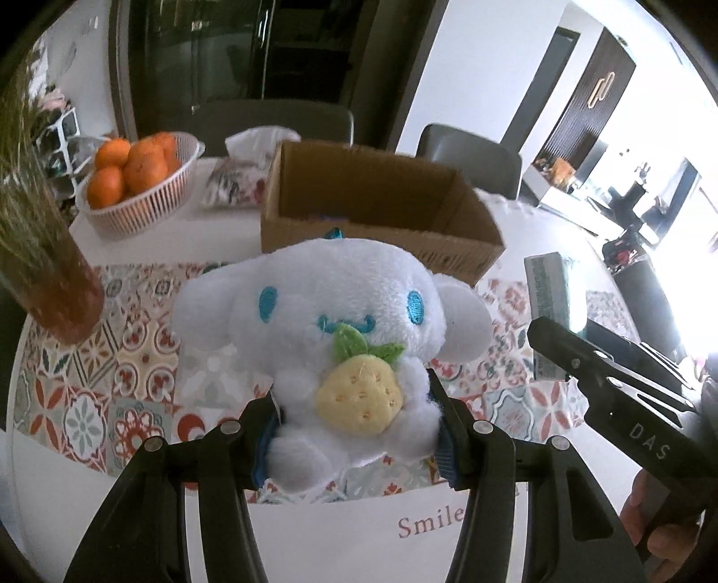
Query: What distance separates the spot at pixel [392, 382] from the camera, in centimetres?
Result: ~8.2 centimetres.
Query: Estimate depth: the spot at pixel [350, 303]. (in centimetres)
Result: ~8.3 centimetres.
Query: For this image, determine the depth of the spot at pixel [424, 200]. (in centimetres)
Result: ~35.6 centimetres.
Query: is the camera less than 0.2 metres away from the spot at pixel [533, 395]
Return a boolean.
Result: False
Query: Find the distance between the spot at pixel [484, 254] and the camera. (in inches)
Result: ~9.7 inches.
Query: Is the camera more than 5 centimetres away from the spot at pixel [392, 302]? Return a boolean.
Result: True
